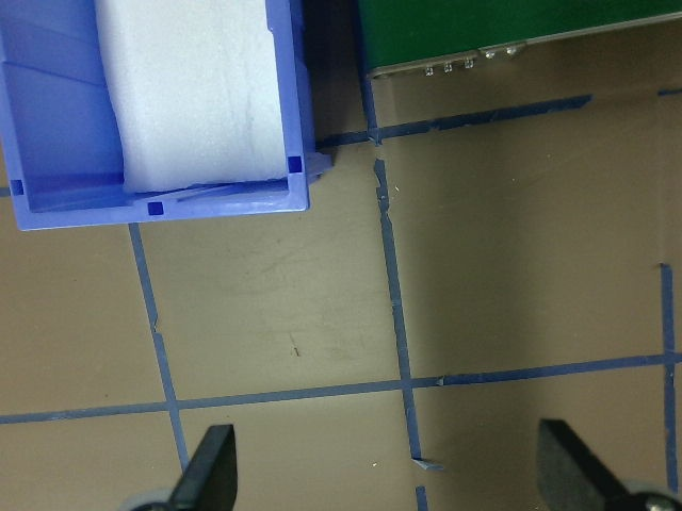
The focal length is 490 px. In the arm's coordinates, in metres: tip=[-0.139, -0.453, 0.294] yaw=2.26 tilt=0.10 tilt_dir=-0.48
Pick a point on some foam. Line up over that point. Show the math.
Foam: at (190, 69)
Spot straight below the gripper: (388, 270)
Gap right in the picture ≈ -0.157 m
Gap up in the picture ≈ 0.175 m
Picture right, in the arm's axes = (cos(yaw), sin(yaw)) = (cos(2.26), sin(2.26)) = (-0.636, 0.772)
Picture up, in the arm's axes = (-sin(yaw), cos(yaw)) = (-0.772, -0.636)
Move = gap right * picture right + gap up * picture up = -0.157 * (-0.636, 0.772) + 0.175 * (-0.772, -0.636) = (-0.035, -0.233) m
Goal = tip + move = (-0.139, -0.453) + (-0.035, -0.233) = (-0.174, -0.686) m
Distance to move = sqrt((-0.035)^2 + (-0.233)^2) = 0.236 m
Already lined up (within 0.02 m)? 0.236 >= 0.02, so no
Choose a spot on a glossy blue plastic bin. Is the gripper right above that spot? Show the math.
Glossy blue plastic bin: at (58, 121)
Spot straight below the gripper: (388, 270)
Gap right in the picture ≈ -0.236 m
Gap up in the picture ≈ 0.131 m
Picture right, in the arm's axes = (cos(yaw), sin(yaw)) = (cos(2.26), sin(2.26)) = (-0.636, 0.772)
Picture up, in the arm's axes = (-sin(yaw), cos(yaw)) = (-0.772, -0.636)
Move = gap right * picture right + gap up * picture up = -0.236 * (-0.636, 0.772) + 0.131 * (-0.772, -0.636) = (0.049, -0.266) m
Goal = tip + move = (-0.139, -0.453) + (0.049, -0.266) = (-0.090, -0.719) m
Distance to move = sqrt(0.049^2 + (-0.266)^2) = 0.270 m
Lined up (within 0.02 m)? 0.270 >= 0.02, so no
